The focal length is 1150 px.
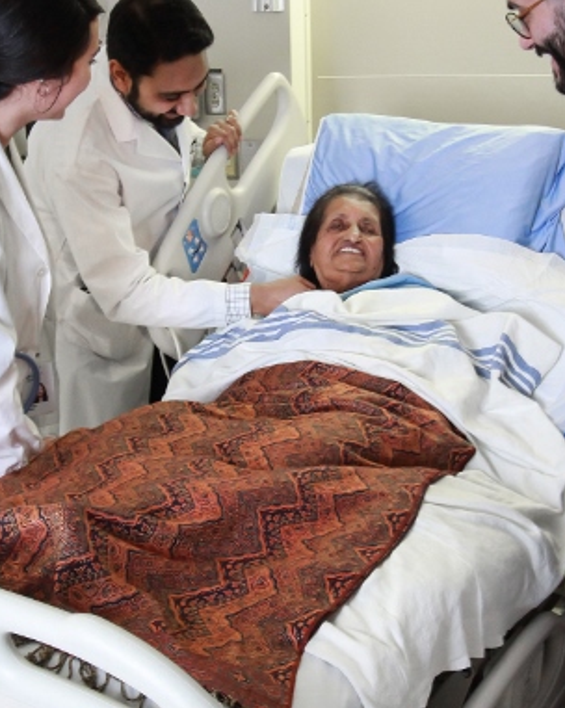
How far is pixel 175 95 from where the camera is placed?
9.23ft

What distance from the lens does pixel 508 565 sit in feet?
6.03

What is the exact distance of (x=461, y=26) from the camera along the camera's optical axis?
11.3ft

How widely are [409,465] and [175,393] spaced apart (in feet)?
2.11

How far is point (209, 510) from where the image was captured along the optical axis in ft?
5.73

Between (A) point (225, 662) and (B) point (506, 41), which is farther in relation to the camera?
(B) point (506, 41)

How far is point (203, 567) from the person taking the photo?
1.69 meters

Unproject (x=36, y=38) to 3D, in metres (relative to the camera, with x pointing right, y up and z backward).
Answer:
(-0.40, 0.51, -1.89)

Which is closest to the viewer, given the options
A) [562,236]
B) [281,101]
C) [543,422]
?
[543,422]

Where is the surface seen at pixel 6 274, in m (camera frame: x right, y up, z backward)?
(-0.49, 0.14, -2.04)

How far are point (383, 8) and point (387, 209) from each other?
0.98 meters

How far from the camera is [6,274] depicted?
2.04 m

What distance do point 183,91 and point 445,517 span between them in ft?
4.61

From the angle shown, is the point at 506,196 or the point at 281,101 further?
the point at 281,101

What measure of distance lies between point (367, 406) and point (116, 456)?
0.49 meters

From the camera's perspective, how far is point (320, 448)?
1.99 metres

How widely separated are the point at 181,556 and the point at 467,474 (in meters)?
0.62

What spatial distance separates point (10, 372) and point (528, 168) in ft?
4.57

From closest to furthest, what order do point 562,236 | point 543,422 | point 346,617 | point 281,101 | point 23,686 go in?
point 23,686 → point 346,617 → point 543,422 → point 562,236 → point 281,101

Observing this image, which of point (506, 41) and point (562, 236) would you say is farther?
point (506, 41)

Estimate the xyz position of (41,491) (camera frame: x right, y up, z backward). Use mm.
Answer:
(-394, -226, -1882)

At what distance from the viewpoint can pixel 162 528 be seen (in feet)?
5.57

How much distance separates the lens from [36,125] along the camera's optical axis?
286 cm
